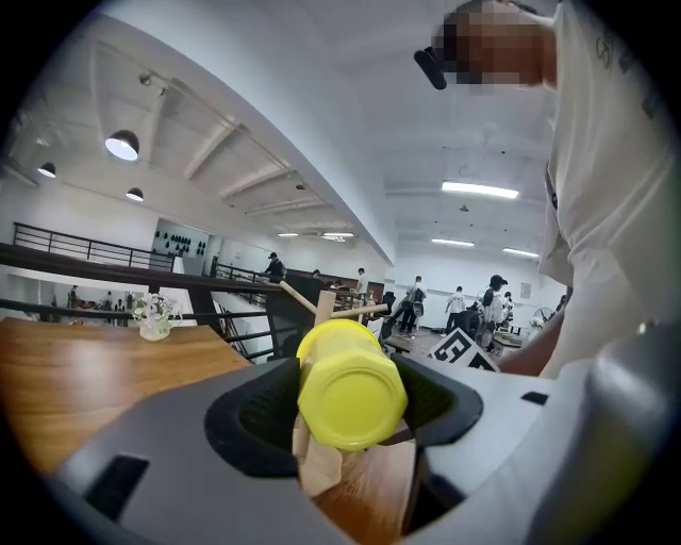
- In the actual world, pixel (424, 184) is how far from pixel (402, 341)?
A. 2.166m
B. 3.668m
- B.
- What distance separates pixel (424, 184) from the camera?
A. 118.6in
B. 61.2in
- A.
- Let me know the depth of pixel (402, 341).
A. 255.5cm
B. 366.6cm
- B.
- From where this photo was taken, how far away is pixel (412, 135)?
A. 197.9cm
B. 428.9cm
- A.
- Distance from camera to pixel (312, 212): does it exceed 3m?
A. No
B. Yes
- B.
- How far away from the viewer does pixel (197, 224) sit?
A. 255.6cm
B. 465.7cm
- B.
